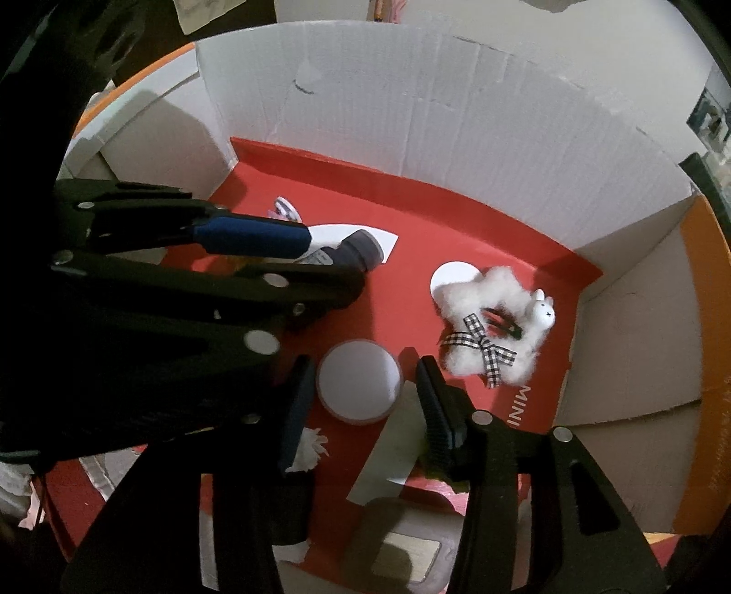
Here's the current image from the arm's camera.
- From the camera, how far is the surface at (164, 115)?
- 0.111 meters
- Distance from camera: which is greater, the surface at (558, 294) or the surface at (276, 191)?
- the surface at (276, 191)
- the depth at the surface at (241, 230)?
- 0.102 meters
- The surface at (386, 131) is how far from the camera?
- 0.118 meters
